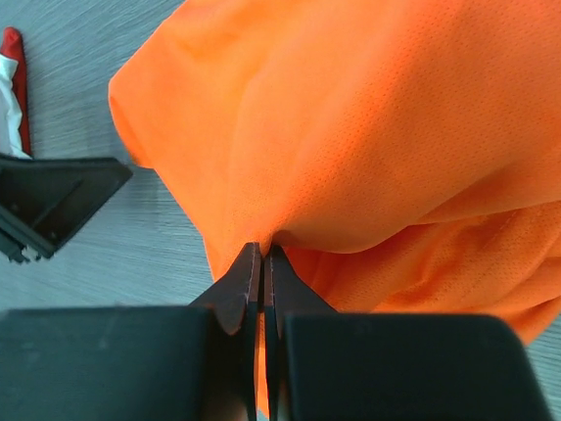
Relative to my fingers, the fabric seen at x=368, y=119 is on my right.
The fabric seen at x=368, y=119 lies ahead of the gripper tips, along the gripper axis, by 0.7 inches.
